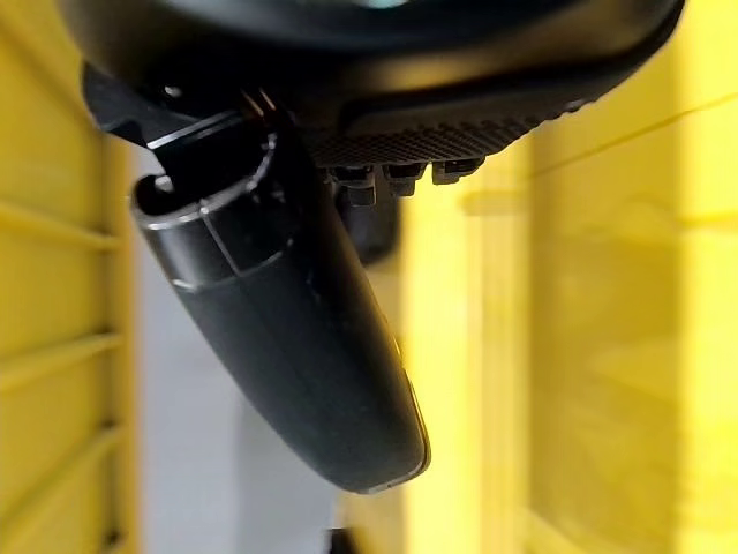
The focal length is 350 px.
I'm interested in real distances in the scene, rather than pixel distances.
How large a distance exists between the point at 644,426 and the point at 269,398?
0.24m

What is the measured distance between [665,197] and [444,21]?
0.727 feet

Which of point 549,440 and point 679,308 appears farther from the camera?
point 549,440

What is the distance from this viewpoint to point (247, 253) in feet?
0.17

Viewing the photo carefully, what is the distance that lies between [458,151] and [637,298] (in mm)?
200

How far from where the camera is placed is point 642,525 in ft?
0.67

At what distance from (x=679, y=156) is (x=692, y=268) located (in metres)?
0.06

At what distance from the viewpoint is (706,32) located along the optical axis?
0.17 m

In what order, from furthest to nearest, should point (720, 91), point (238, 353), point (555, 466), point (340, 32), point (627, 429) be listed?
point (555, 466), point (627, 429), point (720, 91), point (238, 353), point (340, 32)

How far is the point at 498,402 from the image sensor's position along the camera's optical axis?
277mm

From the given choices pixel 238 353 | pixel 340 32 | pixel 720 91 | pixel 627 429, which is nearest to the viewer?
pixel 340 32

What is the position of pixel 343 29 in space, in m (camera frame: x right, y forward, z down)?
(-0.003, 0.043, -0.032)

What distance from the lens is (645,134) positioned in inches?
8.10

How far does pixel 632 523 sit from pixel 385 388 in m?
0.24

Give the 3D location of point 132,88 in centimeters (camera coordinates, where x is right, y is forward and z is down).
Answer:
(-3.5, 5.1, -2.9)

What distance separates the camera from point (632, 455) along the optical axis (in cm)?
21.2

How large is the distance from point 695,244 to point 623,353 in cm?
7.6

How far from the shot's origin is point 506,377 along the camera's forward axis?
0.918ft

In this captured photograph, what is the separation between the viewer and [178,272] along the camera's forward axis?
0.06m

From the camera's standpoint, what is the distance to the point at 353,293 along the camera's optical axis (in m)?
0.07

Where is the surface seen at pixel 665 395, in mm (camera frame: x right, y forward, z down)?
(168, 195, 61)

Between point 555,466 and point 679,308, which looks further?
point 555,466
